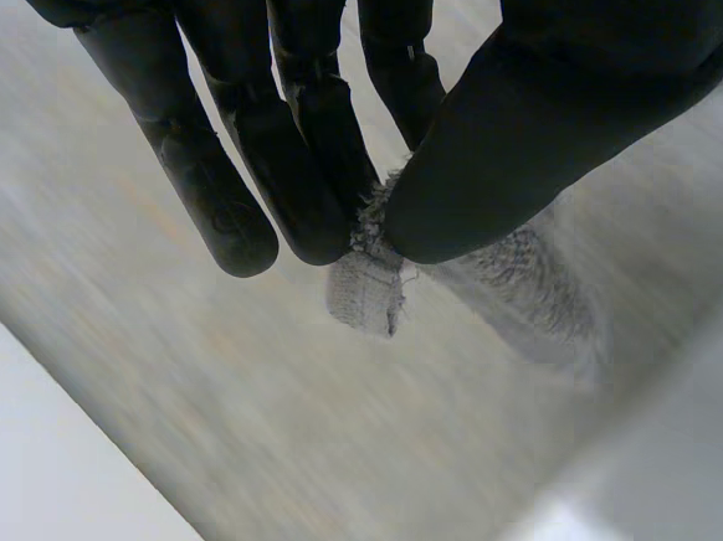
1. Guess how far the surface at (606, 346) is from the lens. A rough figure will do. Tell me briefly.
0.57 m from the camera.
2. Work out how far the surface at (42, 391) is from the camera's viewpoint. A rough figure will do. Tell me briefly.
0.57 m.
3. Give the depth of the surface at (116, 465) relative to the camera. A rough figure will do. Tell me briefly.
Around 0.55 m.
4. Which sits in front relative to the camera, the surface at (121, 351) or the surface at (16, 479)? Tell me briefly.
Looks like the surface at (16, 479).
